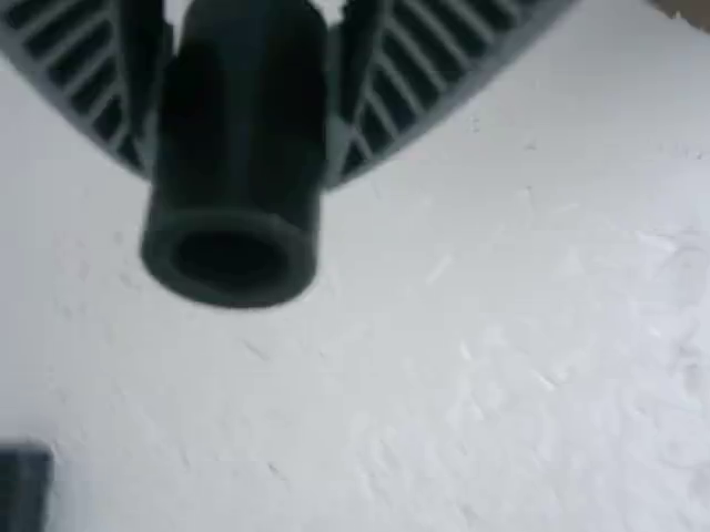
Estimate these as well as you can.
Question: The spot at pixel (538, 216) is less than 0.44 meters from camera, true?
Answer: Yes

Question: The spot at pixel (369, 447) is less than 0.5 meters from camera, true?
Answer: Yes

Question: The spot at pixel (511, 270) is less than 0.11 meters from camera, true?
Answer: No

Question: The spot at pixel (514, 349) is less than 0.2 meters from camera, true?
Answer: No

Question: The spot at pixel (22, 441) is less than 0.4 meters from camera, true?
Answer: Yes

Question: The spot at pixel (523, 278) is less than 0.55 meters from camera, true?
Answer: Yes

